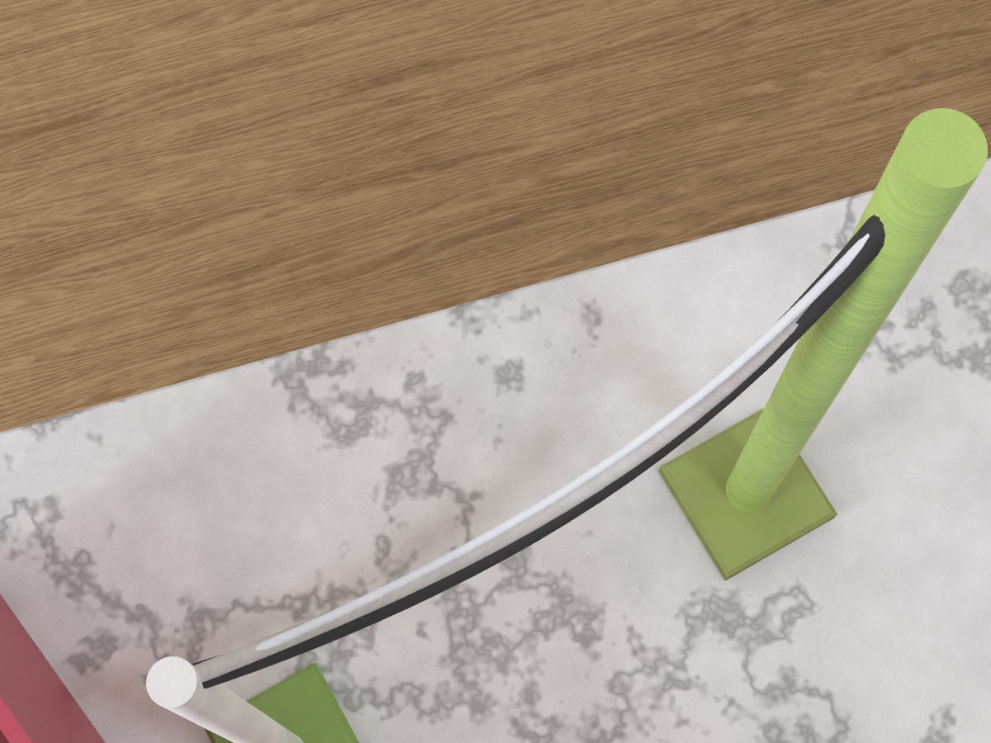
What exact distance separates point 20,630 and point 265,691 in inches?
4.71

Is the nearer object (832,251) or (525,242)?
(832,251)

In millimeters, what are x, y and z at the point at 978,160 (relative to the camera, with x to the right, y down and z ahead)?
(124, -54, 474)

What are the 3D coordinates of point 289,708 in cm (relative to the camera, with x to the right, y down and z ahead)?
(-9.6, 15.7, 85.7)

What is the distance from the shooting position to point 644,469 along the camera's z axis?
648 millimetres

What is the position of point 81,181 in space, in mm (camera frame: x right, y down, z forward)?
(-406, -187, 1807)

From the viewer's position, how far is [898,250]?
20.47 inches

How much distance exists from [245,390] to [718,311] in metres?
0.239

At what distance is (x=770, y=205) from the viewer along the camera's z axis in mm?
1791

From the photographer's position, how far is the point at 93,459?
90.6 centimetres

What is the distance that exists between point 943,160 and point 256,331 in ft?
4.378

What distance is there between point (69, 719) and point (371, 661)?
0.470ft

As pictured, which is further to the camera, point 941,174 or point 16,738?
point 16,738

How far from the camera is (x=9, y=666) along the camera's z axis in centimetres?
77.2

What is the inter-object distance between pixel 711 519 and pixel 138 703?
0.937 ft

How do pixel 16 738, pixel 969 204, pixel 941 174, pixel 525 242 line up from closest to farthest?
1. pixel 941 174
2. pixel 16 738
3. pixel 969 204
4. pixel 525 242

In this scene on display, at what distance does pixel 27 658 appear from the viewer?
83.0 centimetres

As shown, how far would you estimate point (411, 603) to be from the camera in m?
0.644

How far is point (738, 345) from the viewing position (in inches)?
36.12

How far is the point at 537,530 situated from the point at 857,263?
0.179 m

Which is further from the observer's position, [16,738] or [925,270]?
[925,270]

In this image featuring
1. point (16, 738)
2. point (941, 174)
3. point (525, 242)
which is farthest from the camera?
point (525, 242)

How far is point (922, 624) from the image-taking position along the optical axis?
87.9cm
